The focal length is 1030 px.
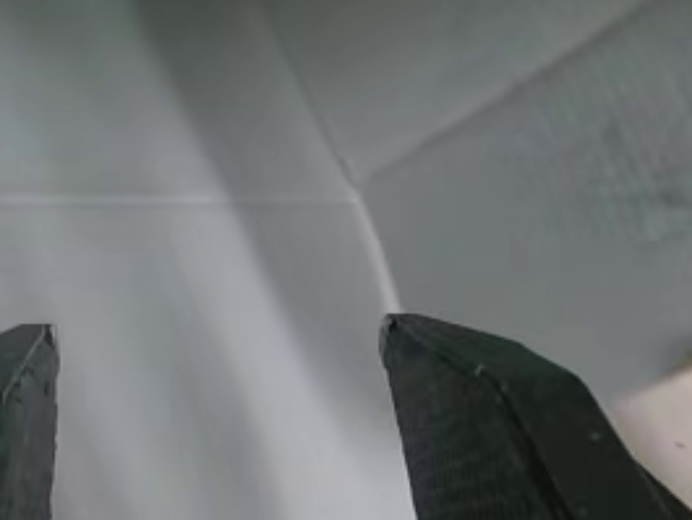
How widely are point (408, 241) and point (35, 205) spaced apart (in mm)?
77

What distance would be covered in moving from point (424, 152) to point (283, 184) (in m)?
0.025

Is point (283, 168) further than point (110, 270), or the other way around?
point (283, 168)

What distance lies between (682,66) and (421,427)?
0.083m

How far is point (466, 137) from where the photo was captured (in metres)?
0.173

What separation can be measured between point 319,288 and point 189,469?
0.048 metres

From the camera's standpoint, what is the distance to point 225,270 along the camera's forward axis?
0.146 meters

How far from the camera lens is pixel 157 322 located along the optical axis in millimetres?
130

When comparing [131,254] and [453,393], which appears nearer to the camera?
[453,393]

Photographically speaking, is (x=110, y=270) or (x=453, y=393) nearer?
(x=453, y=393)

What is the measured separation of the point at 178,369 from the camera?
129 mm

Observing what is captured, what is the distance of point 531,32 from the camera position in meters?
0.159

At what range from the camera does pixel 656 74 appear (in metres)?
0.155

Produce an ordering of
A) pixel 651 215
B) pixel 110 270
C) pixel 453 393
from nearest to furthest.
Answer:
pixel 453 393 → pixel 110 270 → pixel 651 215

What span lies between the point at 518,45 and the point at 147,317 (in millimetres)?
72

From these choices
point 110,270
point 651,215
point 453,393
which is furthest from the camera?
point 651,215

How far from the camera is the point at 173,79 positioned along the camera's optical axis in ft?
0.510

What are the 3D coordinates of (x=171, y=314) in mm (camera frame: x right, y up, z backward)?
(-23, -7, -132)

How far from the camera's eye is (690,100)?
0.505 ft

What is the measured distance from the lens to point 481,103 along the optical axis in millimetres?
170

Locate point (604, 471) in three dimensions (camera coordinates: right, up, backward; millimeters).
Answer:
(17, -14, -70)

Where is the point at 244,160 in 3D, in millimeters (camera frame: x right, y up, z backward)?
(-16, 16, -161)

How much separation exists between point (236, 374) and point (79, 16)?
0.056m
